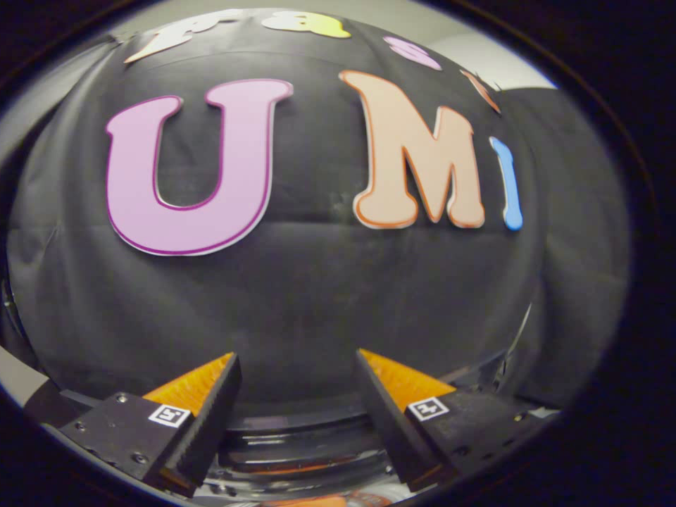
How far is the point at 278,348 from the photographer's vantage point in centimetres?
31.3

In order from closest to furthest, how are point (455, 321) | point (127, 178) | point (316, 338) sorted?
point (127, 178), point (316, 338), point (455, 321)

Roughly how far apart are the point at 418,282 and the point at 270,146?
1.137ft

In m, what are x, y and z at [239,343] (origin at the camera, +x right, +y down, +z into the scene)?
(-0.139, 0.151, 0.288)

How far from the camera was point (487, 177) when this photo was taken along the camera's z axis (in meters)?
0.462

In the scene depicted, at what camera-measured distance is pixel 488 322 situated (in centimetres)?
52.8

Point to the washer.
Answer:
(300, 451)

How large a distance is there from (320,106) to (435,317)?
1.590 ft

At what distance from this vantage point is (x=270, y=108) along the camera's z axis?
24.9 centimetres

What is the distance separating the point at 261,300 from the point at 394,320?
23.5 cm

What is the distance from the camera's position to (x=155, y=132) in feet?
0.642

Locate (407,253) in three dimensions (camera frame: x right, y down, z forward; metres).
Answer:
(0.118, -0.001, 0.379)

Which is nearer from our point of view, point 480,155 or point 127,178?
point 127,178

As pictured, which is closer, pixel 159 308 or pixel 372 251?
pixel 159 308

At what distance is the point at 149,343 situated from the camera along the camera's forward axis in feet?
0.758

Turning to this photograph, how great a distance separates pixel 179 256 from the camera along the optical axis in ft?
0.805

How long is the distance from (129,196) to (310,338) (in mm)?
356

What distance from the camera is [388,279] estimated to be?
0.371m
